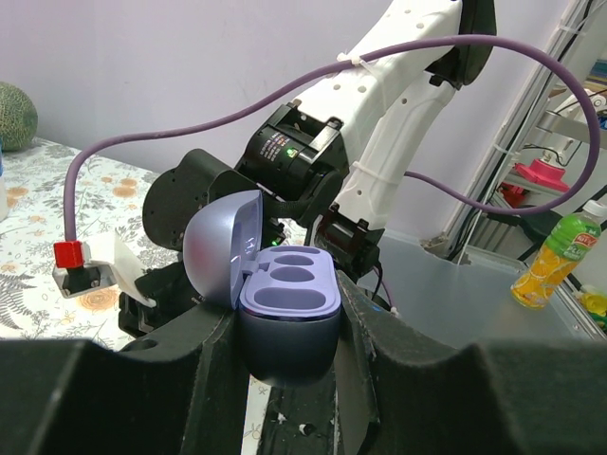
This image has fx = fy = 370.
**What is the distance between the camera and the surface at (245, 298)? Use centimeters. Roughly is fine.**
Around 10 cm

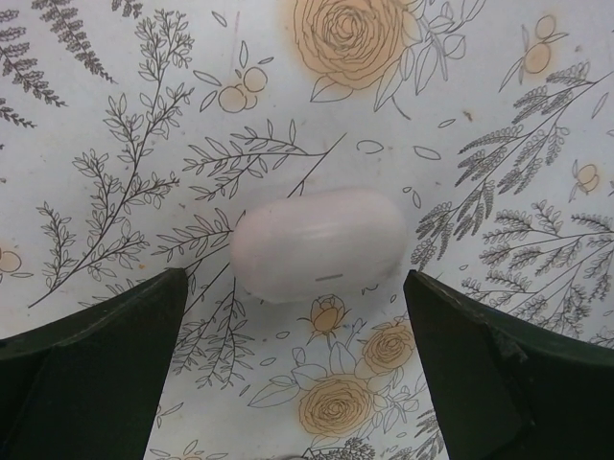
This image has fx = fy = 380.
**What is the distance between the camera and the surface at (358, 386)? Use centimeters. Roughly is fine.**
Around 19 cm

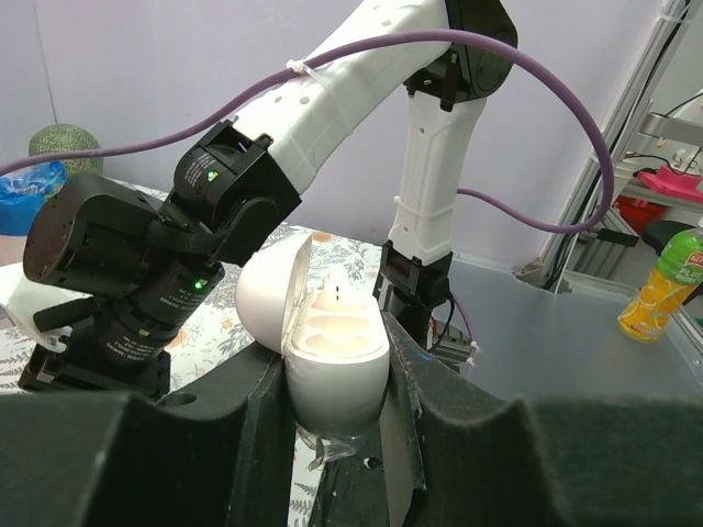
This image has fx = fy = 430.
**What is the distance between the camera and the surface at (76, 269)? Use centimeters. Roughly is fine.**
Around 25 cm

